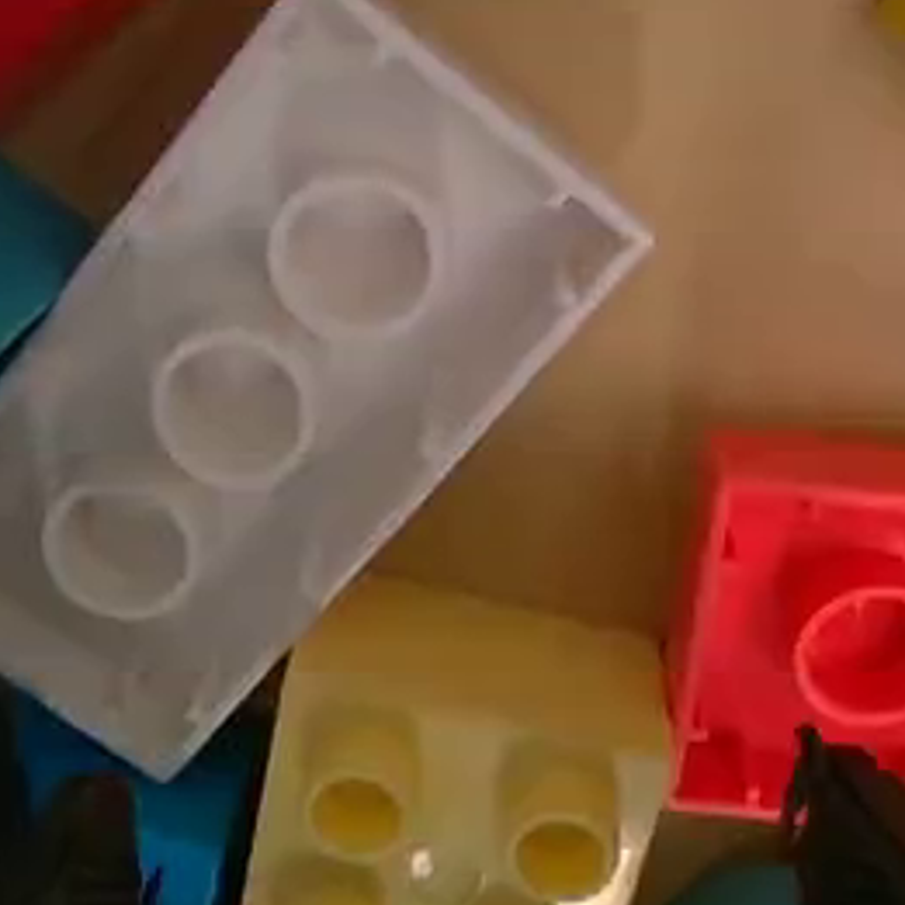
Suppose the picture is spun 180°: on which side of the pale yellow four-stud brick at pixel <455, 833> does the white brick at pixel <261, 362> land, left or right?
Answer: right
Printing this photo line by line beginning at the top, would the pale yellow four-stud brick at pixel <455, 833> start printing earlier than the white brick at pixel <261, 362>?
Answer: no
Someone faces the lens and wants the pale yellow four-stud brick at pixel <455, 833>. Starting from the white brick at pixel <261, 362>, which way should they reach, their left or right?
Answer: left
